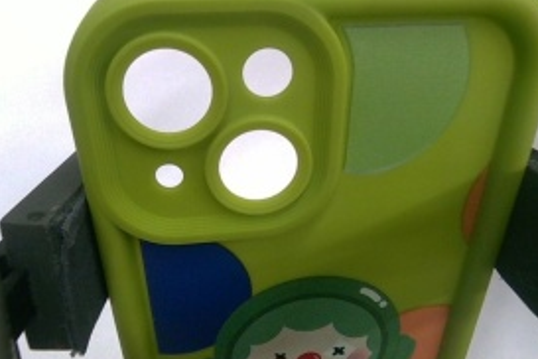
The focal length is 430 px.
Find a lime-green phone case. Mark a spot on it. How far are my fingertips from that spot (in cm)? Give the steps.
Where the fingertips would meet: pixel (294, 161), depth ≈ 11.2 cm
Lime-green phone case: pixel (312, 212), depth ≈ 6.9 cm
Forward = object depth − fingertip depth = 6.9 − 11.2 = -4.3 cm
Right of the fingertips ≈ -0.1 cm
Down from the fingertips ≈ 0.7 cm
Straight-line distance = √(forward² + right² + down²) = √((-4.3)² + (-0.1)² + 0.7²) = 4.4 cm
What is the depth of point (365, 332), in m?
0.085
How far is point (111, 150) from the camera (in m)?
0.066
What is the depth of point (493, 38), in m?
0.066
